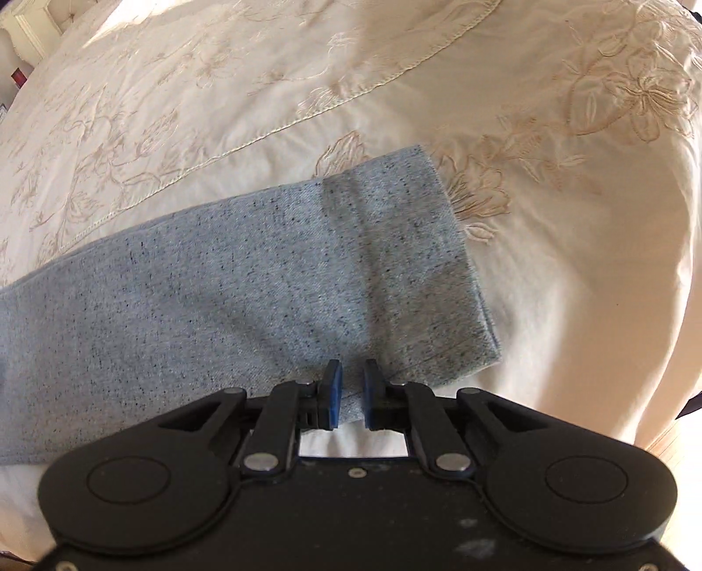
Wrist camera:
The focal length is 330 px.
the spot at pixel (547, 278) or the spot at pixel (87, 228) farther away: the spot at pixel (87, 228)
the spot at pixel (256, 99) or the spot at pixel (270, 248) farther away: the spot at pixel (256, 99)
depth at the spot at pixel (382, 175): 6.0 inches
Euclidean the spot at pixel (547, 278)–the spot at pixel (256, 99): 9.4 inches
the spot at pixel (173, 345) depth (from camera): 5.8 inches
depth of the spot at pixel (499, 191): 5.7 inches
